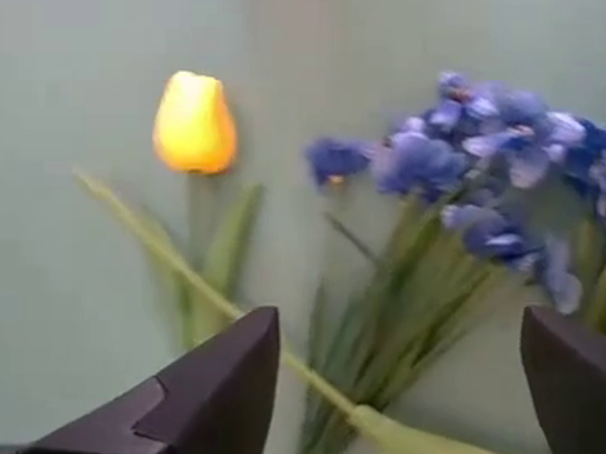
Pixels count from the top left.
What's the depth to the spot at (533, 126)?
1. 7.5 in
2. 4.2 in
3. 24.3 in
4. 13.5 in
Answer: 1
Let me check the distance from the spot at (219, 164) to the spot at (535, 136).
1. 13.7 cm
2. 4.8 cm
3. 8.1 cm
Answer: 1
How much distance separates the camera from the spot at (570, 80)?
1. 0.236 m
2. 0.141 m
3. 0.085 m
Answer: 1
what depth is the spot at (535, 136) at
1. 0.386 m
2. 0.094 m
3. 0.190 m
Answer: 3
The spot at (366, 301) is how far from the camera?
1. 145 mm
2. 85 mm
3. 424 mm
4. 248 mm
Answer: 4
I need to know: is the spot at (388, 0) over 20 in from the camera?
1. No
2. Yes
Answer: 1
